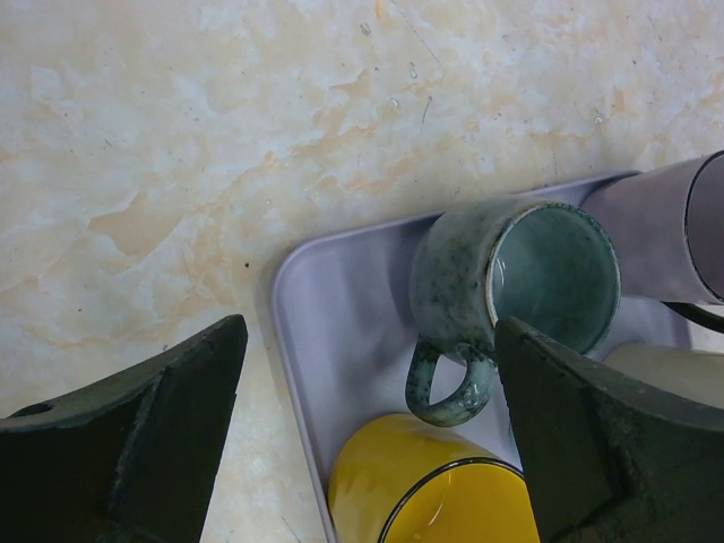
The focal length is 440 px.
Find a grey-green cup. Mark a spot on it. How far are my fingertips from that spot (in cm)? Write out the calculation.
Where the fingertips would meet: at (370, 329), depth: about 14.9 cm
Grey-green cup: at (528, 259), depth: about 26.7 cm
Ahead = object depth - fingertip depth = 26.7 - 14.9 = 11.8 cm
Right of the fingertips: about 9.6 cm
Down from the fingertips: about -2.7 cm
Distance = sqrt(ahead^2 + right^2 + down^2) = sqrt(11.8^2 + 9.6^2 + (-2.7)^2) = 15.4 cm
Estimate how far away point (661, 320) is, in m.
0.34
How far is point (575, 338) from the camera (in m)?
0.22
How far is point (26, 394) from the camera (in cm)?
20.8
